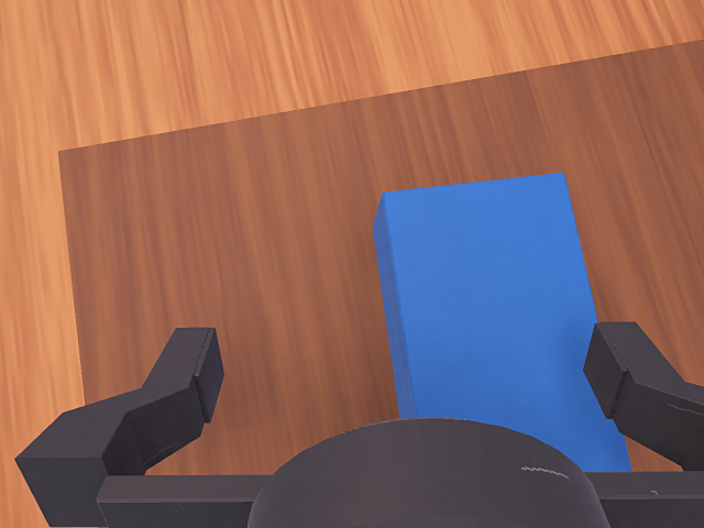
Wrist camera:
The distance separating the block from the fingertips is 45 mm.
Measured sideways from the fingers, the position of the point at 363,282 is 10 mm left.
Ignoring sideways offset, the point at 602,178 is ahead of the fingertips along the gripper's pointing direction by 108 mm.
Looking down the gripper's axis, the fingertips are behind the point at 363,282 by 72 mm.
